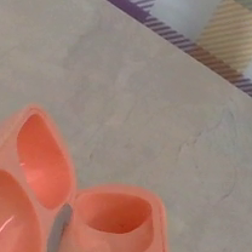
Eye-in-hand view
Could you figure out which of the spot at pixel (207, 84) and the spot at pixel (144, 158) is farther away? spot at pixel (207, 84)
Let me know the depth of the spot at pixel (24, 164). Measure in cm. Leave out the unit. 9.5
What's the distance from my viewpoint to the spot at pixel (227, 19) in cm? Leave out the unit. 72.8
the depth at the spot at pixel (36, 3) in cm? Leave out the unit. 60.5
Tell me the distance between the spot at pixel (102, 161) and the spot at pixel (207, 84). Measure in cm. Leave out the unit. 26.1
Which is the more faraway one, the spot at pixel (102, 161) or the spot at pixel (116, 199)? spot at pixel (102, 161)
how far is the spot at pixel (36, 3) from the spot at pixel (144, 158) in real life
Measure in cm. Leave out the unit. 26.5
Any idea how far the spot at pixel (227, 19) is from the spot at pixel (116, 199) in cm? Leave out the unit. 67.0
